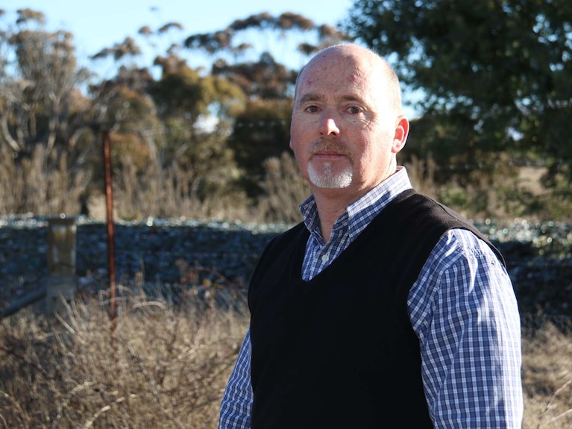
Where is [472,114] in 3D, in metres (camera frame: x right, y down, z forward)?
(1.92, -1.03, 7.78)

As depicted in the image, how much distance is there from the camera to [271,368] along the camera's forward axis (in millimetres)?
1976

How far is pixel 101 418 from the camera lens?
3.80 meters

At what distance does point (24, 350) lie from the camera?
4.78 m

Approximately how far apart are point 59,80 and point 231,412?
72.0ft

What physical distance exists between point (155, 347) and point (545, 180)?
190 inches

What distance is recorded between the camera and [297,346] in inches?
74.9

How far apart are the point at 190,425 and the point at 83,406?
568 millimetres

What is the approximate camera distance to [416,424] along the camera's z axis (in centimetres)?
173

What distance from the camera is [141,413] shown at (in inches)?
149

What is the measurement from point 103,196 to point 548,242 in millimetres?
13135

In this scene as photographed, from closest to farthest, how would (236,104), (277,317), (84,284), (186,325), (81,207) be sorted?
1. (277,317)
2. (186,325)
3. (84,284)
4. (81,207)
5. (236,104)

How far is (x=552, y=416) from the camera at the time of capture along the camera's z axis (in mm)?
3913

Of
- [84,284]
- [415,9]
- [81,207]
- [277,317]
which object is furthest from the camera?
[81,207]

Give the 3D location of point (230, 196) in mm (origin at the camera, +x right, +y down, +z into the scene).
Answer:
(-1245, -404, 17063)

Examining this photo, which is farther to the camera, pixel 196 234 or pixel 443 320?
pixel 196 234

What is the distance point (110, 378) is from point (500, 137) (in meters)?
5.09

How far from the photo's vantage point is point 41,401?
12.5 feet

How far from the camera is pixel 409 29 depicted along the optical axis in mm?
8367

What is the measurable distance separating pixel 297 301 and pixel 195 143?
64.4 feet

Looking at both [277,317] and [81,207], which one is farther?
[81,207]

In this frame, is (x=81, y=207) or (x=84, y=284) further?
(x=81, y=207)

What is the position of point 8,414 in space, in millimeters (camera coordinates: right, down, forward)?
(-1414, 1019, 3856)
